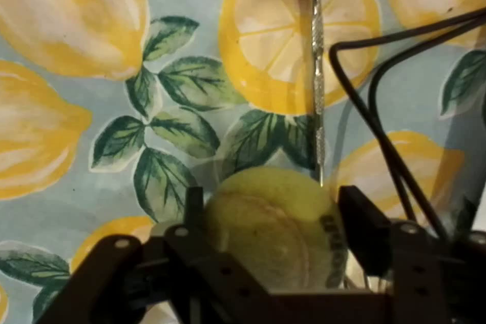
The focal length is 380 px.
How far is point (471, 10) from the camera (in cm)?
17.8
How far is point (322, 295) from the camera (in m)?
0.096
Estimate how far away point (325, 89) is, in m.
0.184
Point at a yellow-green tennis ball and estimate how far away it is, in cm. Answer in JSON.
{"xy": [271, 219], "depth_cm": 13.9}
